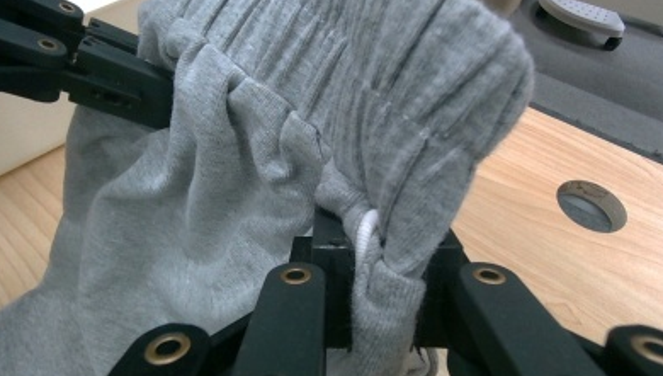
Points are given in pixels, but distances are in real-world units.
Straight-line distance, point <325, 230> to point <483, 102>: 1.7 inches.
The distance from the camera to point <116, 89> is 4.5 inches.
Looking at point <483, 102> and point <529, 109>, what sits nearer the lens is point <483, 102>.
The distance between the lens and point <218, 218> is 4.9 inches.
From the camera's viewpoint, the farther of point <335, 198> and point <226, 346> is point <335, 198>.
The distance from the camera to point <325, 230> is 3.3 inches.
